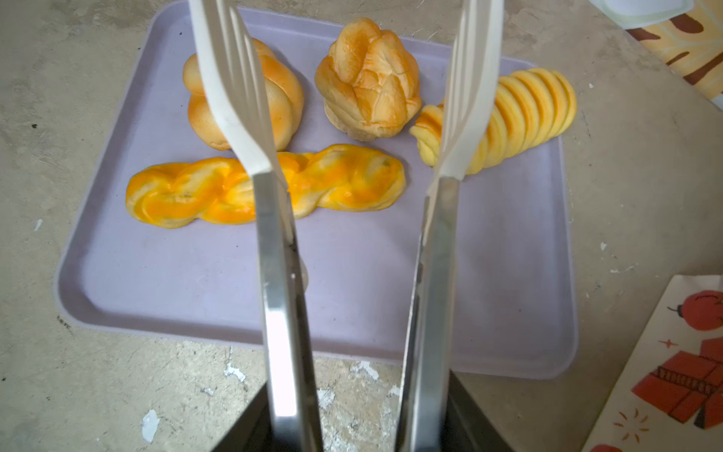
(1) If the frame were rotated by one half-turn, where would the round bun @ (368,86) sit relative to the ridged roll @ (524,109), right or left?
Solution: right
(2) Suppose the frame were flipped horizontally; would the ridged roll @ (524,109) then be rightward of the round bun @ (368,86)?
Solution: no
